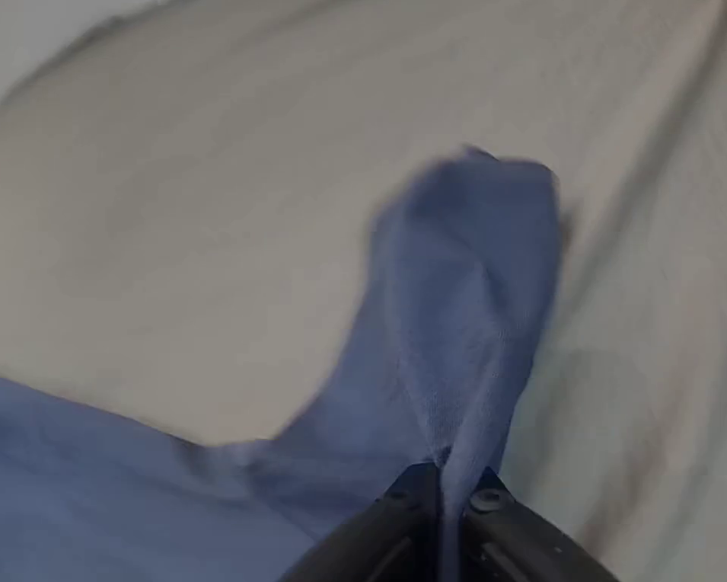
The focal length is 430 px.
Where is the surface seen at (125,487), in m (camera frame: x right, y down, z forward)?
(-0.105, 0.081, 0.158)

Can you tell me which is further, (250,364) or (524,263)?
(250,364)

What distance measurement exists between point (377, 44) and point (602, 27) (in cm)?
19.2

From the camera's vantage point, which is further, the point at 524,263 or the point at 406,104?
the point at 406,104

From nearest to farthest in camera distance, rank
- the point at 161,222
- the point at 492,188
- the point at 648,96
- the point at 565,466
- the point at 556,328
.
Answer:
1. the point at 565,466
2. the point at 556,328
3. the point at 492,188
4. the point at 648,96
5. the point at 161,222

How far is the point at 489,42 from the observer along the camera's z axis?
0.289 metres

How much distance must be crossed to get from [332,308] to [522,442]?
96 mm

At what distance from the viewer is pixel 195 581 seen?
12.8 cm

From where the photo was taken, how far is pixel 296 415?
6.13 inches

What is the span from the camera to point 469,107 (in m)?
0.242

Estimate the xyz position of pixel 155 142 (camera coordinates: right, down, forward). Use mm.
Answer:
(-186, -125, 341)

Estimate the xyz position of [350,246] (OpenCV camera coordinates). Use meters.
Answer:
(-0.006, -0.021, 0.203)

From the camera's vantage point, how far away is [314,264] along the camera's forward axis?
20.4 centimetres

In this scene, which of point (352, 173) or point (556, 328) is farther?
point (352, 173)

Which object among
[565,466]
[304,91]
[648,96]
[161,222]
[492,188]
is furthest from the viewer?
[304,91]

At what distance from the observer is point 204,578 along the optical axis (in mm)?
127

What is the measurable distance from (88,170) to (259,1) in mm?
366

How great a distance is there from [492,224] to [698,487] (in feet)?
0.409

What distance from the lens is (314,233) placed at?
216mm

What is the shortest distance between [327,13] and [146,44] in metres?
0.394

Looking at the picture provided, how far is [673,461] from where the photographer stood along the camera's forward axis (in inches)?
4.32

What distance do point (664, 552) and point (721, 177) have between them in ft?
0.600

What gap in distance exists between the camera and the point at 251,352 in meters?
0.187
